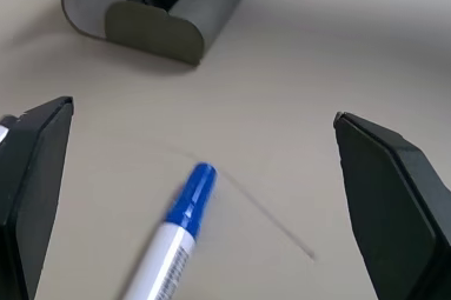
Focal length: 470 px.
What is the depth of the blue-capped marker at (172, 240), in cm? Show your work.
Real span ≈ 1.4 cm
Endpoints: (155, 232), (192, 249)
Span in the image = √((192 - 155)² + (249 - 232)²) = 41 px
Depth = focal length · real span / span in the image = 470 · 1.4 / 41 = 16.0 cm
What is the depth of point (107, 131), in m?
0.21
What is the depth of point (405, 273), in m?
0.09
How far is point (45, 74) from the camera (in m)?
0.24
